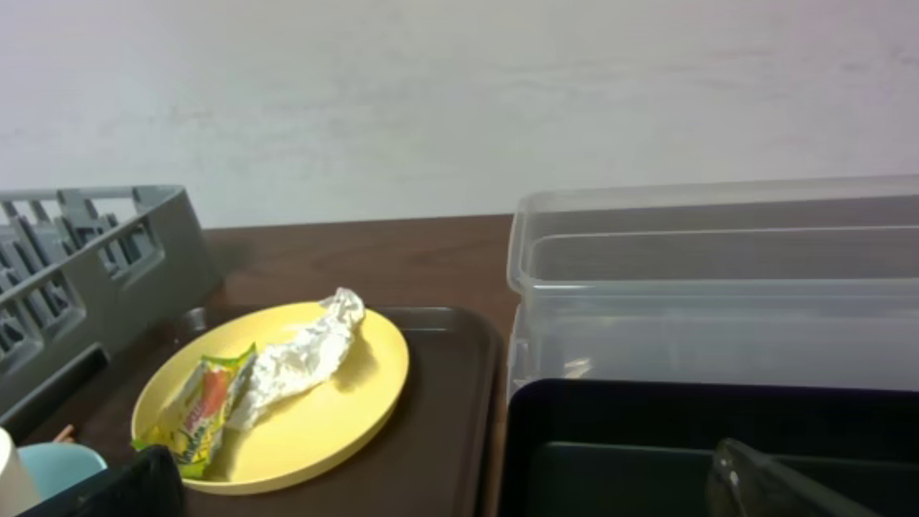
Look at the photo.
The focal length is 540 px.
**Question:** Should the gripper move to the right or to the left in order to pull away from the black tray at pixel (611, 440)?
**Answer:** Left

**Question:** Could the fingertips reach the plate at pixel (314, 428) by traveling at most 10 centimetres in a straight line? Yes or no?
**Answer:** No

